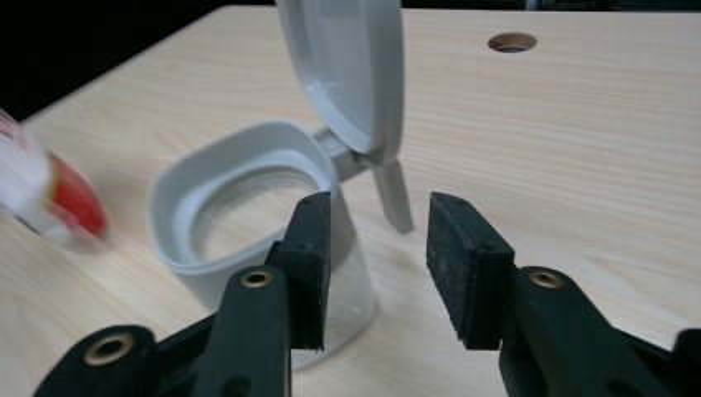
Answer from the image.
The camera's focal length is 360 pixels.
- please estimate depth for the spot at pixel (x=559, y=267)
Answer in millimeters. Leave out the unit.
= 206
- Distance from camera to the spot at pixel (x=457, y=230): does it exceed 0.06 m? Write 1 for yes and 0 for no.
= 1
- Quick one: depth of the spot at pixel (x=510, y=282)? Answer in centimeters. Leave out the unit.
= 7.2
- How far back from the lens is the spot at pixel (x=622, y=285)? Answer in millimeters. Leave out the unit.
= 192
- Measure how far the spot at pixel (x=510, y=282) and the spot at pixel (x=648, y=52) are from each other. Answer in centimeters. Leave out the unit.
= 38.7
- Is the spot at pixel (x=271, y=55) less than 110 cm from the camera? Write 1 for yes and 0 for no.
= 1
